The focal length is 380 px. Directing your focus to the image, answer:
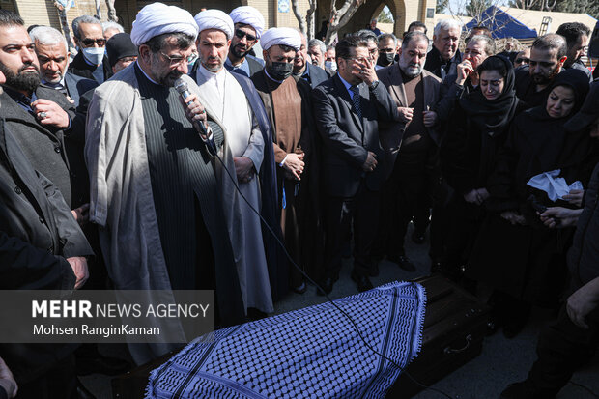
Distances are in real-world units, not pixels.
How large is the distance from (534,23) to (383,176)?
21.8 meters

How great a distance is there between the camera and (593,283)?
1.67 metres

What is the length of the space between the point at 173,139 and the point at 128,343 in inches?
52.3

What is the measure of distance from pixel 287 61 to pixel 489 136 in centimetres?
166

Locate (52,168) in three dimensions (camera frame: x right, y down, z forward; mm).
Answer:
(-1354, -170, 2070)

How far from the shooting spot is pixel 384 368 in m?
2.05

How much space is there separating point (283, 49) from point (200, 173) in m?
1.25

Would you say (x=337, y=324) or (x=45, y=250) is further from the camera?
(x=337, y=324)

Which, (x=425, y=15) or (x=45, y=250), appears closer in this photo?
(x=45, y=250)

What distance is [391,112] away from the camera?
3.27m

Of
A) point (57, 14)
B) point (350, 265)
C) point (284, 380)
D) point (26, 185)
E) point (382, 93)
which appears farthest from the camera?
point (57, 14)

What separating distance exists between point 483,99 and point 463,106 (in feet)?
0.49

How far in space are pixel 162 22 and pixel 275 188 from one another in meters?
1.40

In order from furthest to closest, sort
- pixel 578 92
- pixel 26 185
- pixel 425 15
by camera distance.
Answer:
pixel 425 15, pixel 578 92, pixel 26 185

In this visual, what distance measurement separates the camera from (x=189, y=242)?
2.43 meters

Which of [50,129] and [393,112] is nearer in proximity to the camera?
[50,129]

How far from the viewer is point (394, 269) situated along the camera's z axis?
386 cm

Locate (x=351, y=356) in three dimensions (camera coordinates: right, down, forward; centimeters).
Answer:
(28, 85, 203)

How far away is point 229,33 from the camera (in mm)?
2625

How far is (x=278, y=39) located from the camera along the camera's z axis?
2943 mm

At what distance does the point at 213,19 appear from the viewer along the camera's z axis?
2.51 metres

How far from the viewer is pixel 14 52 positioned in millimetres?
2025

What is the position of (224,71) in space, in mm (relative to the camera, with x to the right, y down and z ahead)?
(-541, -928, 2725)
